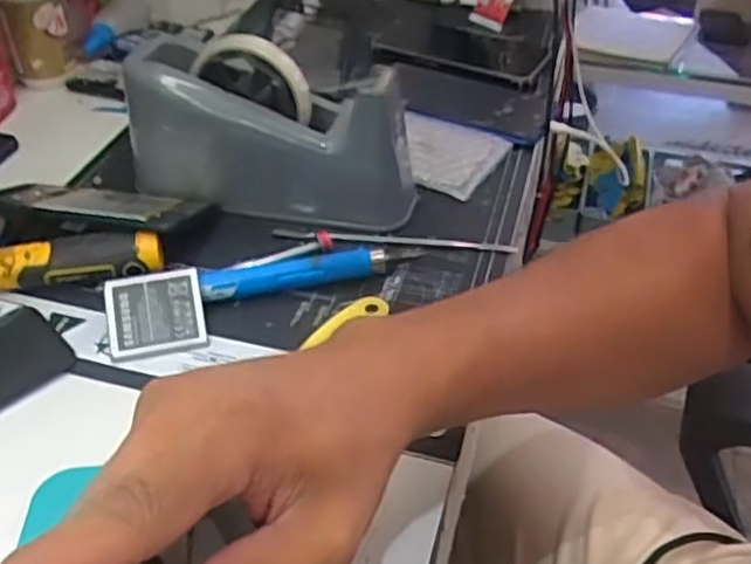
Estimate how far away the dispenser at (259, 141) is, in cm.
54.3
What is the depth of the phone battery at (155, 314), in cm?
46.4
